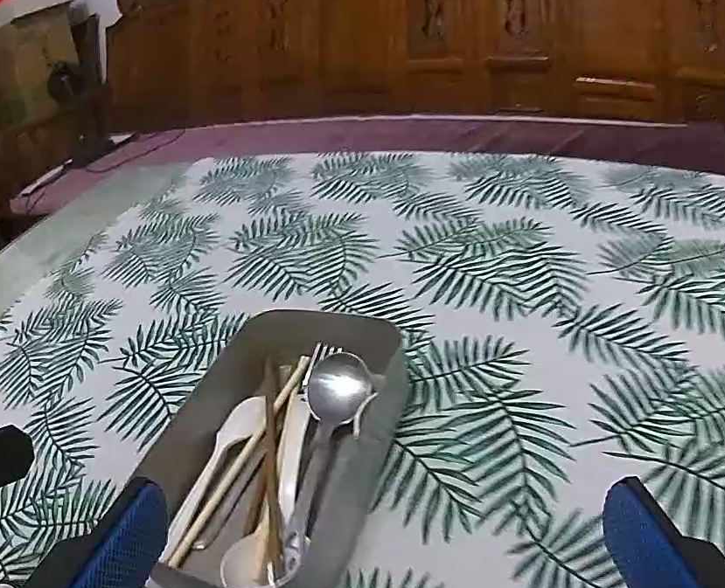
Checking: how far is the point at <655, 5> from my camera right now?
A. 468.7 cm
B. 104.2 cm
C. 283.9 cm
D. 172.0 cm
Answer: B
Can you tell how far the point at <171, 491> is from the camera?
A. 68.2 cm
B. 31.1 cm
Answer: B
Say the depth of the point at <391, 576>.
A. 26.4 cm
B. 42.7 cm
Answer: A
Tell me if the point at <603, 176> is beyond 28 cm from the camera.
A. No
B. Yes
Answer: B
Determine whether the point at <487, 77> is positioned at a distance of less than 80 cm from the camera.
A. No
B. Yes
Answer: A
